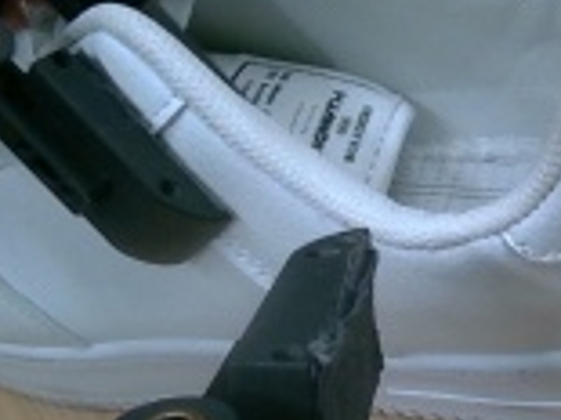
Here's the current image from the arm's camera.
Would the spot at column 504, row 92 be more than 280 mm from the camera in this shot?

Nope

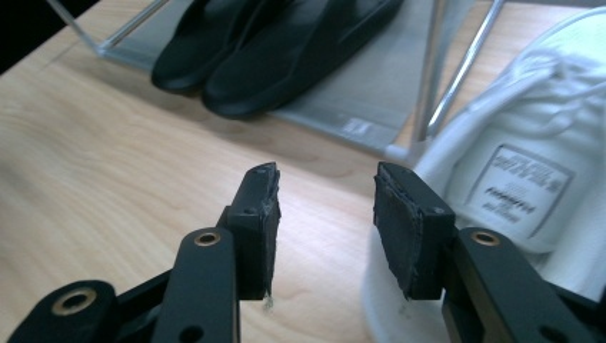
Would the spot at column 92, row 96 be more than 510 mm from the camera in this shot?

Nope

